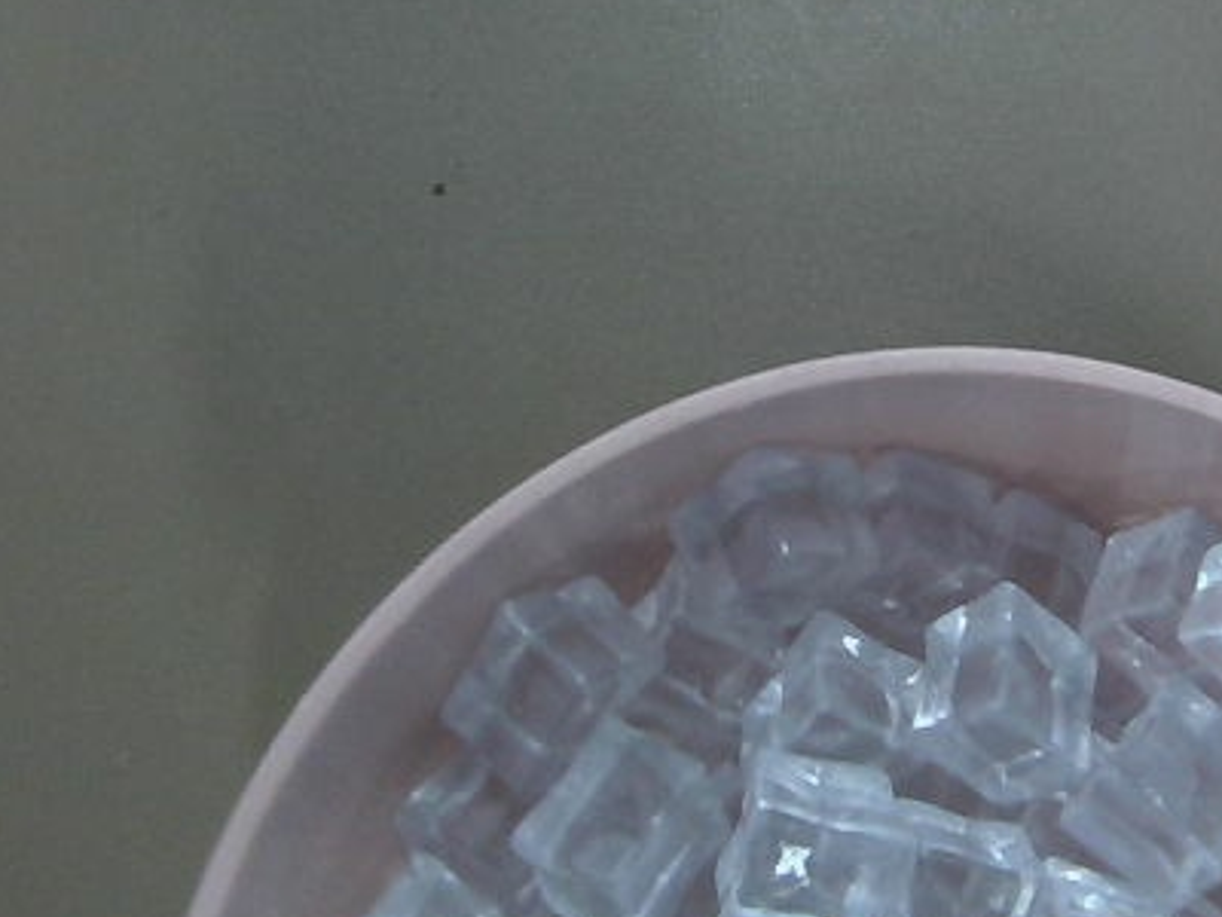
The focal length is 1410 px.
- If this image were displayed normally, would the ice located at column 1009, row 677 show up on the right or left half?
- Right.
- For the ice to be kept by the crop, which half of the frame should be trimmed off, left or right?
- Left.
